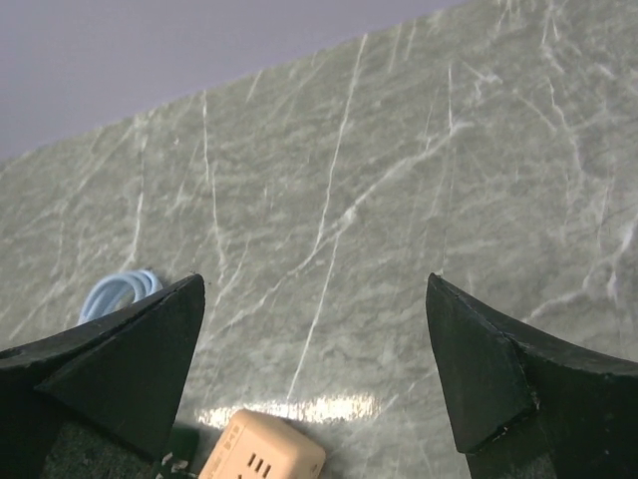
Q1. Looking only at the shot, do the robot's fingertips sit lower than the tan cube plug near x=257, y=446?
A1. No

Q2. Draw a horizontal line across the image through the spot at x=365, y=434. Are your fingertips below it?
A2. No

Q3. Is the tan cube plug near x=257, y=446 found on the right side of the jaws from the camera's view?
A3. No

